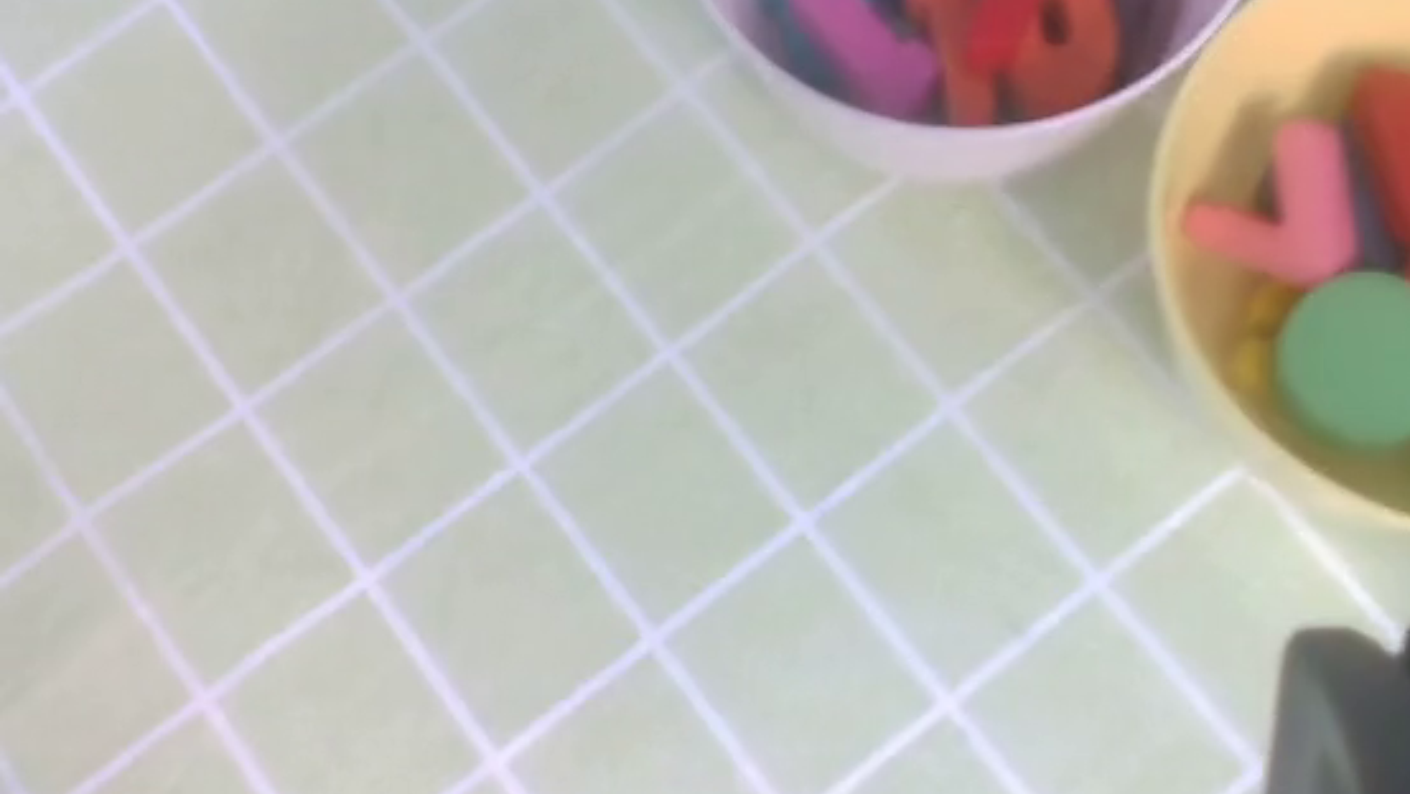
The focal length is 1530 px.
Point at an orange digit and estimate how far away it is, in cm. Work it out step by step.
Location: (1065, 62)
Endpoints: (1036, 21), (1118, 55)
Size in pixels = √((1118 − 1036)² + (55 − 21)²) = 89 px
Real size ≈ 1.9 cm
Depth = focal length × real size ÷ size in pixels = 1530 × 1.9 ÷ 89 = 32.7 cm
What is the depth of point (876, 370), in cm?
32.5
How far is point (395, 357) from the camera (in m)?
0.333
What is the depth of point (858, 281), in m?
0.331
